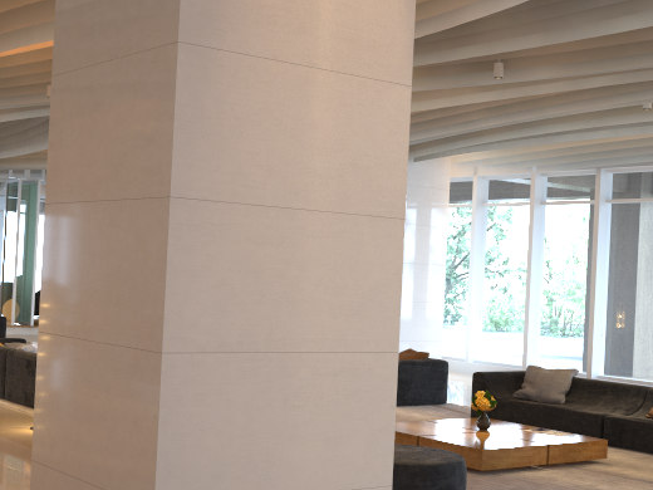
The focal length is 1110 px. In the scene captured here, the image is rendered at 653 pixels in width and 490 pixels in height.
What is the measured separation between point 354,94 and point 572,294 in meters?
13.7

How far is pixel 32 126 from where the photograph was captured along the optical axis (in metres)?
17.9

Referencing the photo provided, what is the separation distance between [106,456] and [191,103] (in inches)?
61.4

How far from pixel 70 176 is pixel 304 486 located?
1.81m

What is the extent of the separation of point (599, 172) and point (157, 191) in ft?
45.5

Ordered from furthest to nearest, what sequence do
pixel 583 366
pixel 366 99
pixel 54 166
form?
1. pixel 583 366
2. pixel 54 166
3. pixel 366 99

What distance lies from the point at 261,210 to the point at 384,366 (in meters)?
0.99

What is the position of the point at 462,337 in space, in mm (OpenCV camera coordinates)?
(2459, 1667, 20015)

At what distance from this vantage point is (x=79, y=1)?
5278mm

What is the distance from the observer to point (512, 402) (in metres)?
12.2

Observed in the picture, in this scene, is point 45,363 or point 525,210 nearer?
point 45,363

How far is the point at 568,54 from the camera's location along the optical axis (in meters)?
9.85

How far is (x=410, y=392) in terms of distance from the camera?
13916mm

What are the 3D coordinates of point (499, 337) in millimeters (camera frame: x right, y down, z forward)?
(3006, 1608, 19295)

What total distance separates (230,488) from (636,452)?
281 inches

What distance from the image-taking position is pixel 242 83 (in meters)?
4.68

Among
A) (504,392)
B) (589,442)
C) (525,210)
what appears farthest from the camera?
(525,210)

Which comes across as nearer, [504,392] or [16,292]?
[504,392]

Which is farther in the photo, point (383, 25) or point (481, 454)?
point (481, 454)

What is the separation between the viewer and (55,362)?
527cm

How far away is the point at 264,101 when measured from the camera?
4747mm

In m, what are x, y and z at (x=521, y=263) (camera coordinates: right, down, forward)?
(3.34, 0.31, 18.97)

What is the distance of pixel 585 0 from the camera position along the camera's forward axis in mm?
8274
